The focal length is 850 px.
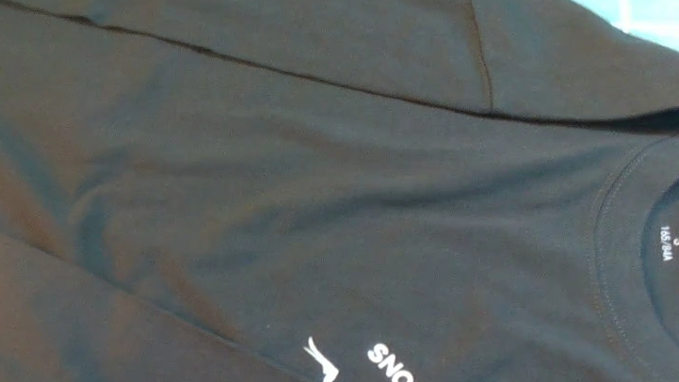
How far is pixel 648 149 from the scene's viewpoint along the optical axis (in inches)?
17.69

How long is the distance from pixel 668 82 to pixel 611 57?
0.032 metres

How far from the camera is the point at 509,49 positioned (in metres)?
0.477

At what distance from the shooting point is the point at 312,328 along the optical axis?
391 mm

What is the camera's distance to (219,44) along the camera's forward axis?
0.467 metres

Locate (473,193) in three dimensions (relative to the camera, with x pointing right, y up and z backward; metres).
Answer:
(0.066, -0.001, -0.432)

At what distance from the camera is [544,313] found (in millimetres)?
403

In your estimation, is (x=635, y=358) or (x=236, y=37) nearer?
(x=635, y=358)

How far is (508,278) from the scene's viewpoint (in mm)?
411

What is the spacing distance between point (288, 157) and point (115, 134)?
90 mm

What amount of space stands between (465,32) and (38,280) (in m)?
0.264

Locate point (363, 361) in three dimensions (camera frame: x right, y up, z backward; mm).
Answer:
(11, -77, -385)

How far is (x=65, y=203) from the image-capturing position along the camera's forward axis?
41.2 cm

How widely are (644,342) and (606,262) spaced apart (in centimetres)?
4.1

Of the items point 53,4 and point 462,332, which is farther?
point 53,4

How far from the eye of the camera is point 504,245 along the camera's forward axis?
41.9cm

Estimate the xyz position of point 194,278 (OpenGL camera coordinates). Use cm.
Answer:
(-6.8, -4.1, -39.6)

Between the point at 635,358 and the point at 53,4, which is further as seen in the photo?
the point at 53,4

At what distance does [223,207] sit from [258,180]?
23 millimetres

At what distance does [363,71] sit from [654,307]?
0.615 feet

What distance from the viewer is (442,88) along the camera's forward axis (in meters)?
0.463
